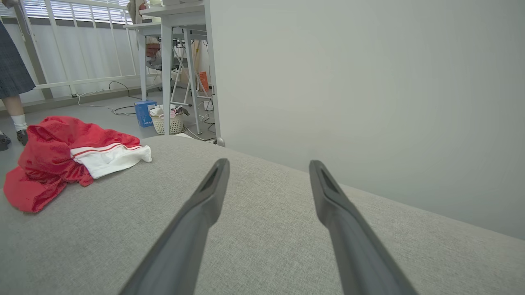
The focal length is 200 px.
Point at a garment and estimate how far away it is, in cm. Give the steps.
Position in the image: (75, 152)
Edges: (53, 116), (83, 185)
Size in the image = √((83 - 53)² + (185 - 116)²) = 75 px
Actual size ≈ 12.8 cm
Depth = focal length · actual size / size in the image = 200 · 12.8 / 75 = 34.1 cm
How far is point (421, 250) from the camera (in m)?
0.233
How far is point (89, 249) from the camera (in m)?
0.227
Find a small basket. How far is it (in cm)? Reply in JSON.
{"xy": [175, 121], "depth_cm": 148.1}
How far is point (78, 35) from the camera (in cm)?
218.2
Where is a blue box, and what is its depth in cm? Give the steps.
Position in the image: (144, 105)
Edges: (145, 100), (145, 126)
Size in the image = 126 - 100 = 26 px
Actual size ≈ 21.7 cm
Depth = focal length · actual size / size in the image = 200 · 21.7 / 26 = 166.9 cm
